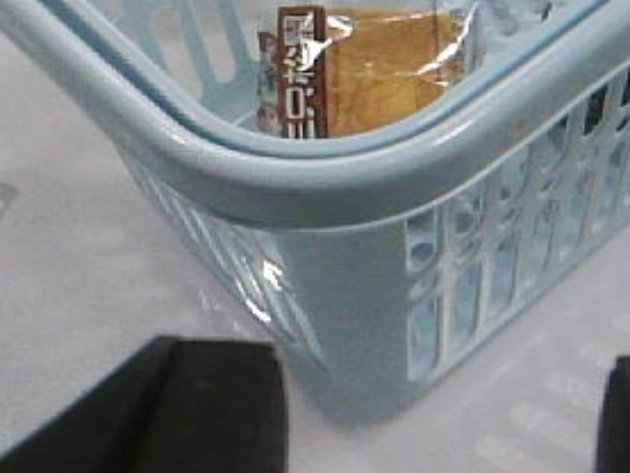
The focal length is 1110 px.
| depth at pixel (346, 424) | 16.9in |
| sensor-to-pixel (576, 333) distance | 17.3in |
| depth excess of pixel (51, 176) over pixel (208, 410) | 16.4in |
